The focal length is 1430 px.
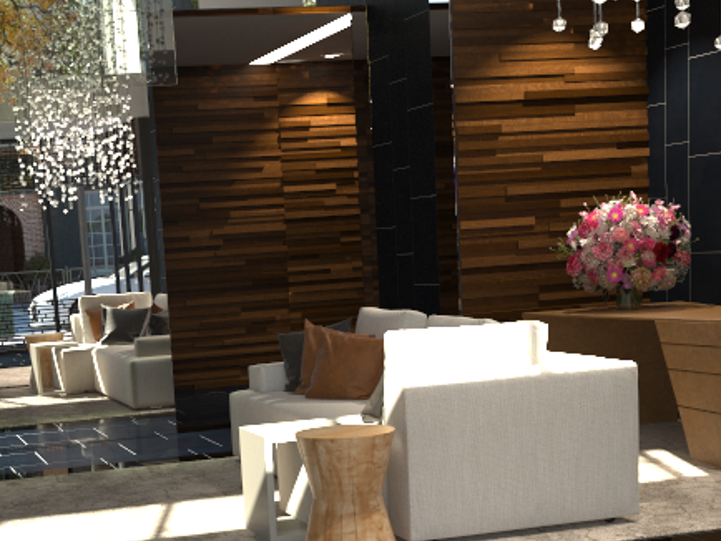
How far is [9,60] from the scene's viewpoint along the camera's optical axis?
849 centimetres

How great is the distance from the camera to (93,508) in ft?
22.9

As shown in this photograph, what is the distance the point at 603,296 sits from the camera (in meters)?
8.60

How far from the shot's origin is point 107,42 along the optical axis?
8.69 m

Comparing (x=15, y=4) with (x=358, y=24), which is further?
(x=358, y=24)

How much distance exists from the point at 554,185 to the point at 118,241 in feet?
9.32

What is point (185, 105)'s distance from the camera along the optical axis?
41.9 ft

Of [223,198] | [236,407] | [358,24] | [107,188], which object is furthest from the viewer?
[223,198]

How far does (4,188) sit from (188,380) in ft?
15.1

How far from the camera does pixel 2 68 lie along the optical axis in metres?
8.47

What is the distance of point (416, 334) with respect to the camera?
599 cm

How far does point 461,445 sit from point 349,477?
0.56 meters

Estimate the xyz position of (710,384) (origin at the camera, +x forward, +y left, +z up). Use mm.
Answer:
(7343, -1729, -581)

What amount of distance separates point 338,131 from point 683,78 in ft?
15.5

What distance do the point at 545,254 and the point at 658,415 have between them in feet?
3.98

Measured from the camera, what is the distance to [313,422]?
20.8ft

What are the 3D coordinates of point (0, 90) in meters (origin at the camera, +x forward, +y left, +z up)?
(8.47, 2.10, 1.04)

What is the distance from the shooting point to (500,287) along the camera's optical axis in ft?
29.7

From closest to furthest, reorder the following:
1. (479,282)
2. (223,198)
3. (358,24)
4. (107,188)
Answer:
(479,282) → (107,188) → (358,24) → (223,198)

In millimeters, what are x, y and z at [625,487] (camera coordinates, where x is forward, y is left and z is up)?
(6033, -1099, -905)

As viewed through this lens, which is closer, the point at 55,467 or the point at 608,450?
the point at 608,450

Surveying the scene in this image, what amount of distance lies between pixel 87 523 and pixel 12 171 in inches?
106

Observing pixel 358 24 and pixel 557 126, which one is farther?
pixel 358 24
